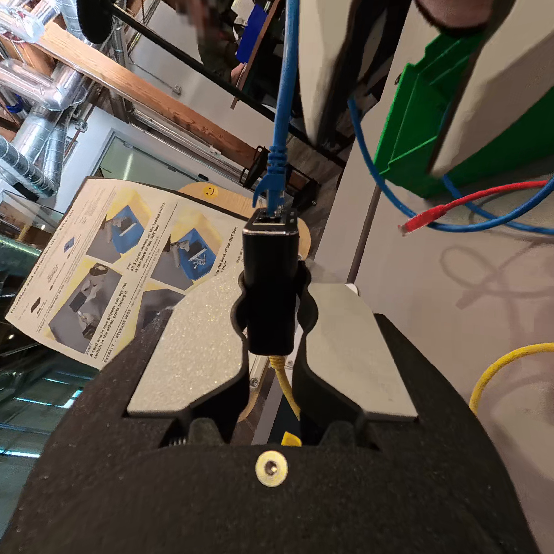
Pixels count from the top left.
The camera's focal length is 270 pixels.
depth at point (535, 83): 6.0 cm.
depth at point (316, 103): 7.9 cm.
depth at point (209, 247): 41.7 cm.
